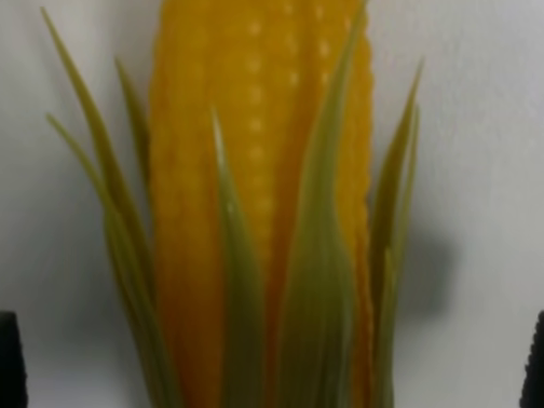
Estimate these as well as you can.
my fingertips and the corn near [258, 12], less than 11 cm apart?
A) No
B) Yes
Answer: B
